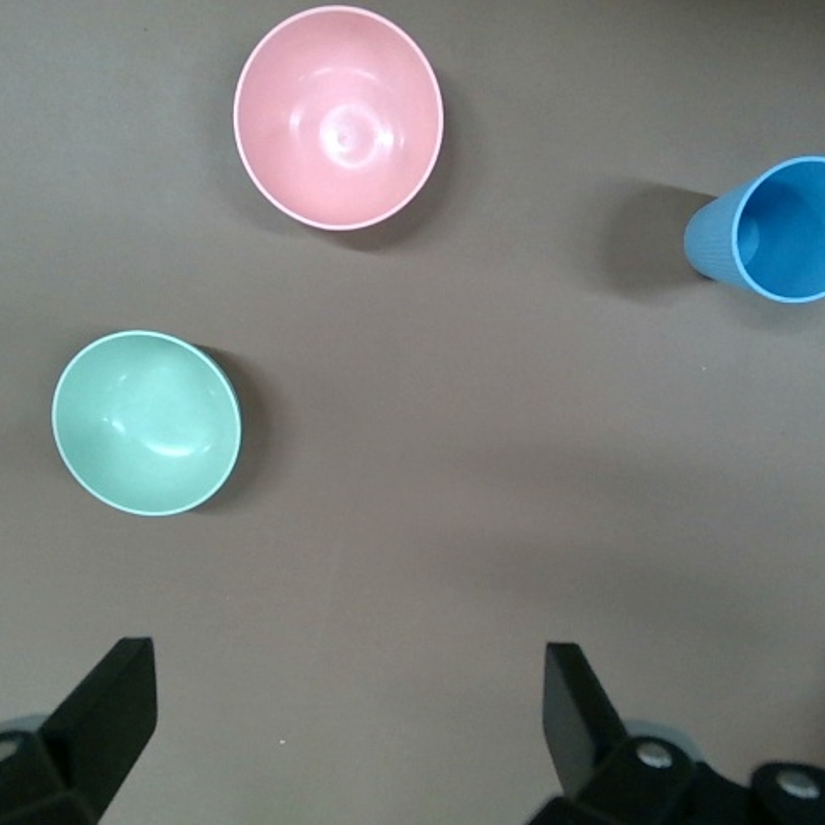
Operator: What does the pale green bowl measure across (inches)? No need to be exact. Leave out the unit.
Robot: 5
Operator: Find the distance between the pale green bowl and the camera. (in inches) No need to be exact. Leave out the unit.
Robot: 20
